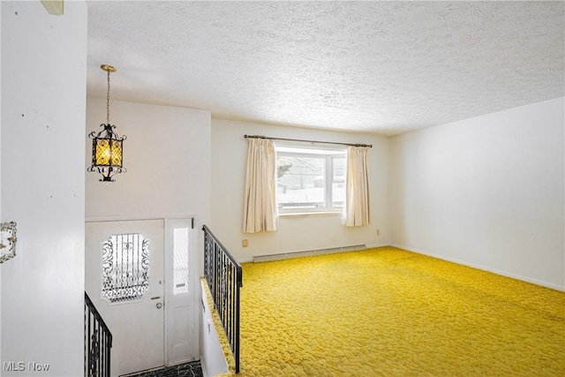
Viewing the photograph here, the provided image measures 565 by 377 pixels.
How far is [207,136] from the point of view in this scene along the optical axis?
3.90 m

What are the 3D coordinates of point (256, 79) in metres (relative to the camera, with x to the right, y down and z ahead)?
(-0.26, -1.11, 2.77)

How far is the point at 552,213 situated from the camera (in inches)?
134

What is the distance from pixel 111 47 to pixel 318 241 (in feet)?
13.8

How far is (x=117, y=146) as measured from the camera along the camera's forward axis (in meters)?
2.63

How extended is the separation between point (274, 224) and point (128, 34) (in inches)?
130

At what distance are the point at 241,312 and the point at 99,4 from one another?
2.73 metres

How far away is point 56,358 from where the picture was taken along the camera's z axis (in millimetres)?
1005

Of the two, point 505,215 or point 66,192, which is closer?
point 66,192

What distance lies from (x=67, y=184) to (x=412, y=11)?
6.98ft

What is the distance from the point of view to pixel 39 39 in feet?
3.08

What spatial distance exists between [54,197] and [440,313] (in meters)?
3.23

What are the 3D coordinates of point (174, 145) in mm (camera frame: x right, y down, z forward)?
(-1466, -586, 3705)

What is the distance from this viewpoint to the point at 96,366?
2.31m

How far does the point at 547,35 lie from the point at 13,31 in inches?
120

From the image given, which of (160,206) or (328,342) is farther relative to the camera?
(160,206)

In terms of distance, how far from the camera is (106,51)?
224cm

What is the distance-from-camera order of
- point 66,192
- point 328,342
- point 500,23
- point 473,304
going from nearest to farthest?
point 66,192 < point 500,23 < point 328,342 < point 473,304

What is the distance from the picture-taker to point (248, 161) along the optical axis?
4.52 metres

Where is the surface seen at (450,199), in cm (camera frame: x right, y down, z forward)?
(282, 19, 458)

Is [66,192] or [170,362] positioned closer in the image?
[66,192]

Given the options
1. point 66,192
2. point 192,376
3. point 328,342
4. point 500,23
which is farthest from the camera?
point 192,376

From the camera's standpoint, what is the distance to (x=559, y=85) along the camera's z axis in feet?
9.70
